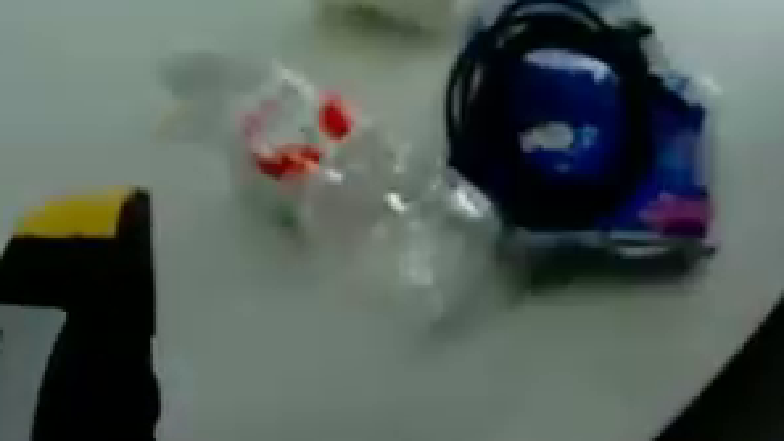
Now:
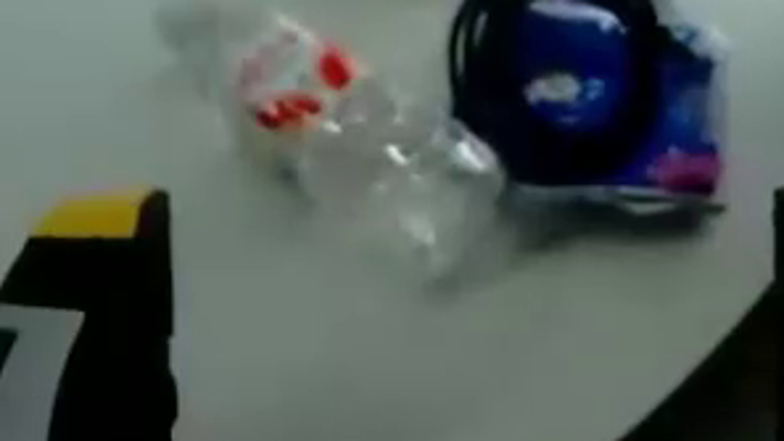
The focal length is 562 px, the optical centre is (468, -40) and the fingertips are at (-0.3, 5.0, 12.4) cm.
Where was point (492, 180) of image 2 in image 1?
[488, 227]
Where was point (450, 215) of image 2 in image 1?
[447, 260]
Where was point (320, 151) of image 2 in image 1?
[321, 199]
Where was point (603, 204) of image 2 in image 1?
[596, 248]
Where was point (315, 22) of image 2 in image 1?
[315, 75]
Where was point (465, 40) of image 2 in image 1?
[462, 92]
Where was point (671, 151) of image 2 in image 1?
[663, 196]
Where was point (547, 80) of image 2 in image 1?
[542, 129]
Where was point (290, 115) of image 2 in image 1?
[292, 165]
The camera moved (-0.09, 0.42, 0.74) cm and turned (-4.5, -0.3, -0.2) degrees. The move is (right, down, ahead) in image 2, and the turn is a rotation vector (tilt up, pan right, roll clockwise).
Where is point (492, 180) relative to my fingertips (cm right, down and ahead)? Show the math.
Match in image 1: (488, 227)
Lens distortion: too large to triangulate
Depth ≈ 20.8 cm
Right of the camera ≈ 0.9 cm
Down from the camera ≈ 8.6 cm
From the fingertips = (right, down, depth) - fingertips = (0.9, 8.6, 20.8) - (-0.3, 5.0, 12.4) = (1.2, 3.6, 8.4) cm
Between the fingers? no
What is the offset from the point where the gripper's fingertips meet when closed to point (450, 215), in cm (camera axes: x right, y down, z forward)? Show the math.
Match in image 1: (447, 260)
Lens distortion: too large to triangulate
Depth ≈ 21.3 cm
Right of the camera ≈ -0.8 cm
Down from the camera ≈ 10.4 cm
From the fingertips = (right, down, depth) - fingertips = (-0.8, 10.4, 21.3) - (-0.3, 5.0, 12.4) = (-0.5, 5.4, 8.9) cm
Between the fingers? no
